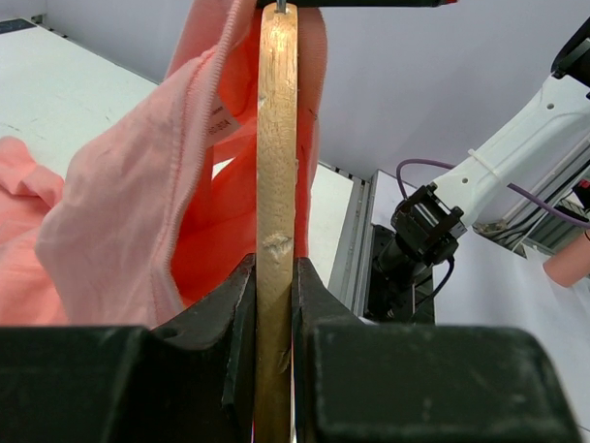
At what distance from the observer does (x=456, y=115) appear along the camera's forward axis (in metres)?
0.70

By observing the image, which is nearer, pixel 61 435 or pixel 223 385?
pixel 61 435

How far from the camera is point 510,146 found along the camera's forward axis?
1.453 feet

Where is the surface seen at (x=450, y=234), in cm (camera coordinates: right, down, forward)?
(19.4, 1.6, 47.7)

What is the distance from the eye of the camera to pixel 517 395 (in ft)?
0.10

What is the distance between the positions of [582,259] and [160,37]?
3.043 ft

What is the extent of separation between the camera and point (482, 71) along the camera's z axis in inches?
25.66

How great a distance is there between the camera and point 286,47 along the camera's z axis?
108mm

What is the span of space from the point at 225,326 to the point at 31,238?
0.38 metres

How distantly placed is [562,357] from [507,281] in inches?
5.81

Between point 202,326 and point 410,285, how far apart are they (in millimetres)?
526

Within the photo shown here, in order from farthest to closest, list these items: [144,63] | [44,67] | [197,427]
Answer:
[144,63] > [44,67] > [197,427]

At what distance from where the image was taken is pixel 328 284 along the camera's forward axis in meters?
0.52

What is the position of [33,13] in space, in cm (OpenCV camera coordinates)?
(-51.6, -41.1, 73.9)

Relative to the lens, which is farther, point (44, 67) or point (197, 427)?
point (44, 67)

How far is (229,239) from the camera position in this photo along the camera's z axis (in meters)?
0.20

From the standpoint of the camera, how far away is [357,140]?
77.2 cm
